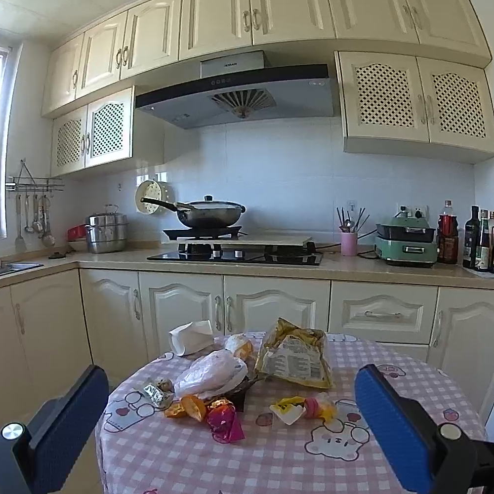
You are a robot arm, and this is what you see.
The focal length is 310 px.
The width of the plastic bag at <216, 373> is 0.058 meters.
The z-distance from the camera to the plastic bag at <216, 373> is 0.398 meters.
